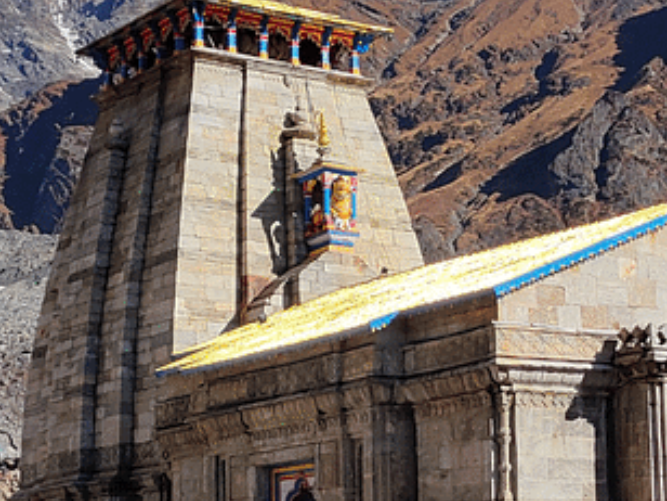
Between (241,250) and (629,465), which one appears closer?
(629,465)

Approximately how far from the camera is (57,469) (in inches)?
1392

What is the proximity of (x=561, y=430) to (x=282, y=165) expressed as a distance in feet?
43.3

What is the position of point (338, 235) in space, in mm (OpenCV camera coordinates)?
(110, -305, 34957)

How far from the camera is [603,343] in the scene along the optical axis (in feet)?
81.8

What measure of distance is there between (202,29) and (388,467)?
46.2 ft

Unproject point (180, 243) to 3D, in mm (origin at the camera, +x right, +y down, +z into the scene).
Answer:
(-3010, -126, 34140)

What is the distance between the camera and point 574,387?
24.6m

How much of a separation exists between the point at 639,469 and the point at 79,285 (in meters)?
15.4

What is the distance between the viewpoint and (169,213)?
34860mm

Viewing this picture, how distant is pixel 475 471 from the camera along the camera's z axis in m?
24.4

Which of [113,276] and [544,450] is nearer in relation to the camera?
[544,450]

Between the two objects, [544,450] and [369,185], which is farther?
[369,185]

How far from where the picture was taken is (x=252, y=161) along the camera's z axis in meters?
35.9

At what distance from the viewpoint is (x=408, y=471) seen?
2566cm

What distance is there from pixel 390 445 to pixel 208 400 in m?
5.03

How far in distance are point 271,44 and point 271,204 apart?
4359 mm

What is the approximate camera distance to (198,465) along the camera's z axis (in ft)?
99.5

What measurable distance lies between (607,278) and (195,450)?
878cm

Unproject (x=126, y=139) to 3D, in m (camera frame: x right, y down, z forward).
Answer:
(-4.44, -2.36, 37.27)

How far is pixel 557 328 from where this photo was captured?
24.5 m
